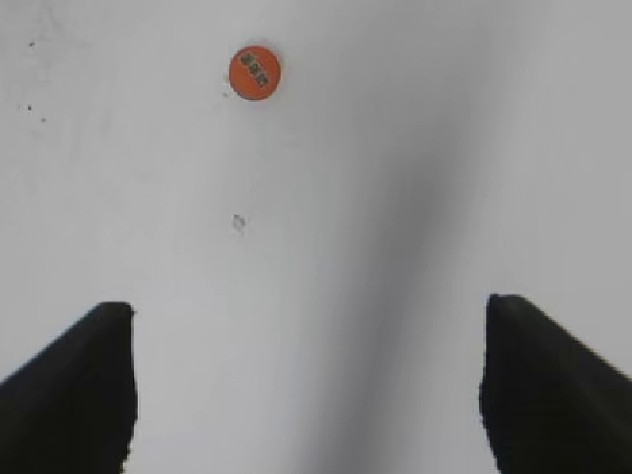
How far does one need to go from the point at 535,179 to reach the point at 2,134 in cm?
30.2

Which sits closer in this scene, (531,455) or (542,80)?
(531,455)

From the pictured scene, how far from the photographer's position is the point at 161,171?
37.2cm

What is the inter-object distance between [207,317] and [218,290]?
16 millimetres

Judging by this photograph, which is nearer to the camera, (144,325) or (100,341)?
(100,341)

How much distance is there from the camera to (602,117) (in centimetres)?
39.0

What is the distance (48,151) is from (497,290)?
0.874ft

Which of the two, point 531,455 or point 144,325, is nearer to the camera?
point 531,455

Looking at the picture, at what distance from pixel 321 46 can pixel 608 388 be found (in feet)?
1.042

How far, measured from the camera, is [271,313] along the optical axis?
0.380 metres

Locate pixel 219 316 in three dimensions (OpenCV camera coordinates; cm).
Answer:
(-5.4, 4.5, 37.8)

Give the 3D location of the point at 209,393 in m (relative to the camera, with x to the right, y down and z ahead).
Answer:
(-0.060, 0.088, 0.379)

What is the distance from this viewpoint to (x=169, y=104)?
37.1 centimetres

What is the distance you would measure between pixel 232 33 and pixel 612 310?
0.899 feet

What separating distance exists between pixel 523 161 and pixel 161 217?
0.692ft

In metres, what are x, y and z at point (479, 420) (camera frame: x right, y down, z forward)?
(0.095, 0.107, 0.392)

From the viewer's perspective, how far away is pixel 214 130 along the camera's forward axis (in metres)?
0.373

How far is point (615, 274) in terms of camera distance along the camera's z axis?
0.394m

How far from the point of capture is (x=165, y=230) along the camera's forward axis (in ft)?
1.226

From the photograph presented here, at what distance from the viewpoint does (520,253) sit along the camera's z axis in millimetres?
390

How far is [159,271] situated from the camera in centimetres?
37.4
